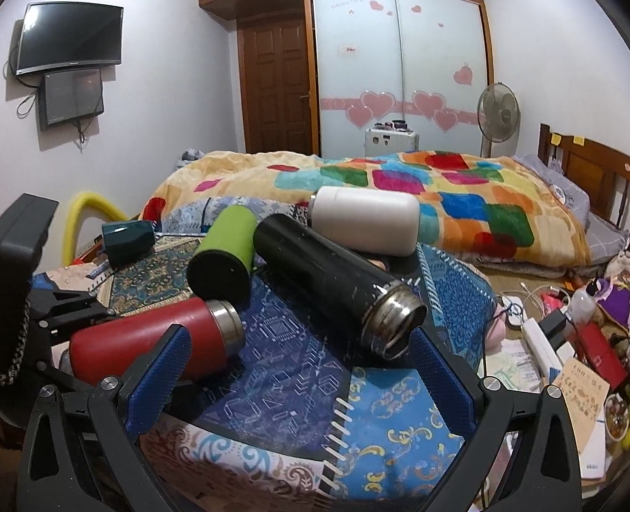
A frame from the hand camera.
depth of the patterned cloth seen at (298, 398) -> Approximately 16.4 cm.
farther from camera: the red flask seen at (124, 336) than the point at (373, 388)? -> No.
So how far away from us is the white flask seen at (365, 221) in this picture? -> Approximately 30.2 cm.
which is nearer, the point at (485, 199) or the black flask seen at (332, 280) -> The black flask seen at (332, 280).
Along the camera's viewing axis, how much farther is the colourful blanket seen at (433, 188) than the point at (373, 213)? -> Approximately 42.9 cm.
